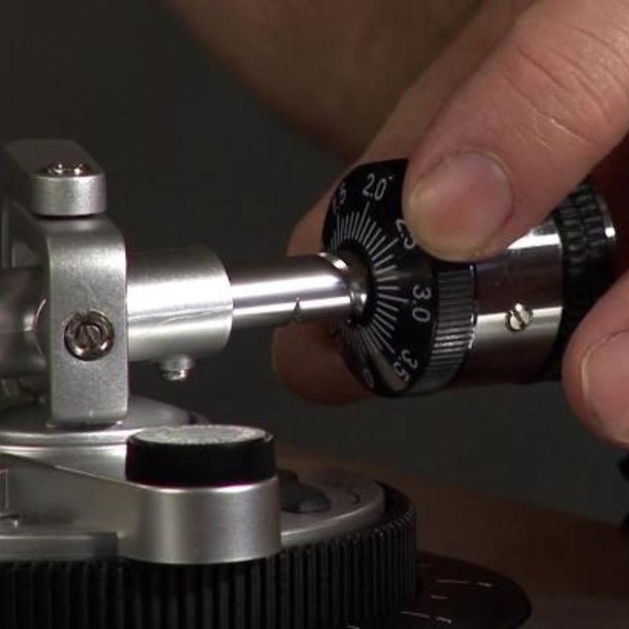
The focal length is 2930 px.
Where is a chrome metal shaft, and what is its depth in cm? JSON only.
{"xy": [296, 291], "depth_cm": 38.5}
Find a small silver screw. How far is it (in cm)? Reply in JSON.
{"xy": [89, 336], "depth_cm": 36.8}
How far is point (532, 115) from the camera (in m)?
0.382
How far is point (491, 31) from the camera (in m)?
0.452
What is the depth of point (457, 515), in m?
0.451
